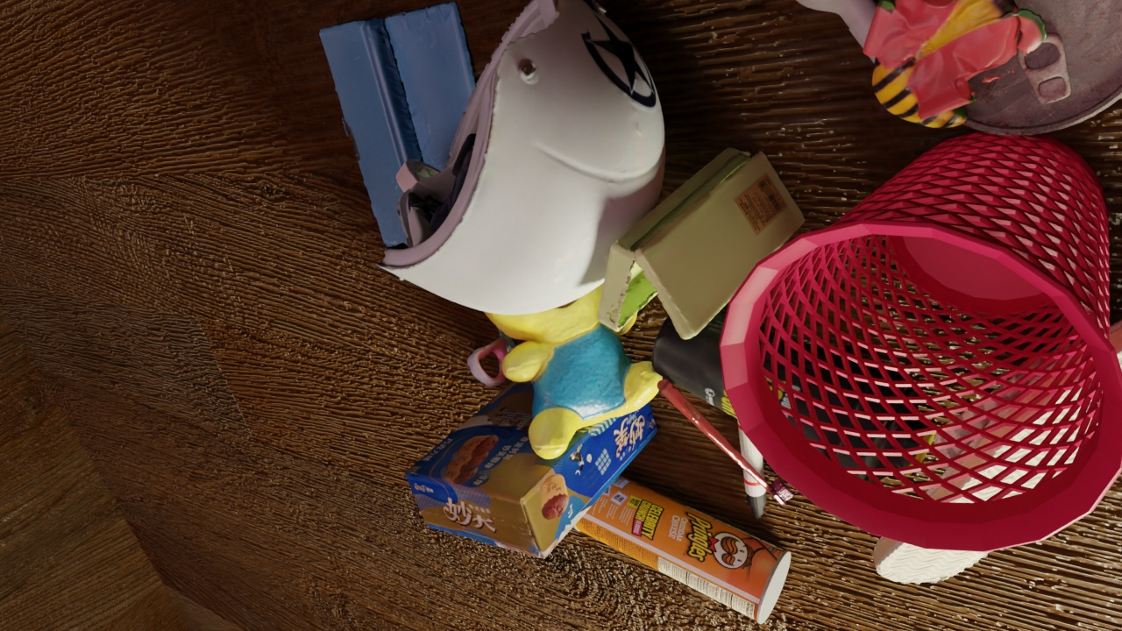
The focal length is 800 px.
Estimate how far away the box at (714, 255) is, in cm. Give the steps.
Edges: (608, 327), (771, 165)
Physical size across the view ≈ 16.2 cm
Size in pixels = √((771 - 608)² + (327 - 165)²) = 230 px
Depth = focal length × physical size / size in pixels = 800 × 16.2 / 230 = 56.3 cm
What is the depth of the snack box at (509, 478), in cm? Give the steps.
Edges: (406, 474), (656, 426)
Physical size across the view ≈ 25.0 cm
Size in pixels = √((656 - 406)² + (474 - 426)²) = 255 px
Depth = focal length × physical size / size in pixels = 800 × 25.0 / 255 = 78.4 cm
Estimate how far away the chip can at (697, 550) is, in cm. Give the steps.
Edges: (598, 498), (780, 591)
Physical size across the view ≈ 21.2 cm
Size in pixels = √((780 - 598)² + (591 - 498)²) = 204 px
Depth = focal length × physical size / size in pixels = 800 × 21.2 / 204 = 83.1 cm
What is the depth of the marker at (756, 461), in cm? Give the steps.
Edges: (747, 437), (756, 518)
Physical size across the view ≈ 7.7 cm
Size in pixels = √((756 - 747)² + (518 - 437)²) = 81 px
Depth = focal length × physical size / size in pixels = 800 × 7.7 / 81 = 76.0 cm
